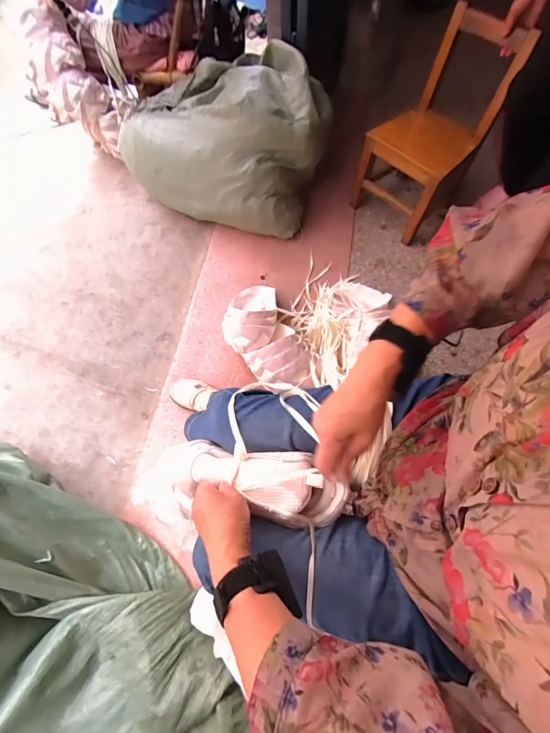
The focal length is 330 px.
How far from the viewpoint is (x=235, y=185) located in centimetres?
105.6

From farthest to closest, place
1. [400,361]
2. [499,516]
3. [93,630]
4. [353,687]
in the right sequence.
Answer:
[93,630] > [400,361] > [353,687] > [499,516]

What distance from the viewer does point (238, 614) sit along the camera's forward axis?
276mm

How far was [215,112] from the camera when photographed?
3.205 feet

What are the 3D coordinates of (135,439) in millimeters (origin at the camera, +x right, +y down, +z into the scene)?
(-401, 209, 947)

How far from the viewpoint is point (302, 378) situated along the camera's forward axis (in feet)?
2.782

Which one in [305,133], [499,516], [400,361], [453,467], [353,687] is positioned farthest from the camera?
[305,133]

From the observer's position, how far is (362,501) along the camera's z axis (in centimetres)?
42.3

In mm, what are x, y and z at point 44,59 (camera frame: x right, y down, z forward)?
(-798, -1064, 1143)

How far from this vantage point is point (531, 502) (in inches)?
7.34

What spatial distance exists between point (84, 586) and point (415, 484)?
0.732 m

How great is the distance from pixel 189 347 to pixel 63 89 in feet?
3.402

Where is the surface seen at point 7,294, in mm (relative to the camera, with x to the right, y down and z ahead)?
(-978, -263, 1204)

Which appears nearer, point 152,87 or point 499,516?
point 499,516

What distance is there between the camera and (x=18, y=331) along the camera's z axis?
1.156m

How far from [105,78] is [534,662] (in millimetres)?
1868

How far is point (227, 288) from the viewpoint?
44.58 inches

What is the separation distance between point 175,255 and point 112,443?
70.0 cm

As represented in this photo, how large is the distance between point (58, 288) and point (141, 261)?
31.6 centimetres

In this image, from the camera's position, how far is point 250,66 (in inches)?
39.79

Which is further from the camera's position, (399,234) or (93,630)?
(399,234)

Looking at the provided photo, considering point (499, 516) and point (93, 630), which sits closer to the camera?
point (499, 516)

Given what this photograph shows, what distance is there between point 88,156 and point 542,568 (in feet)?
6.924
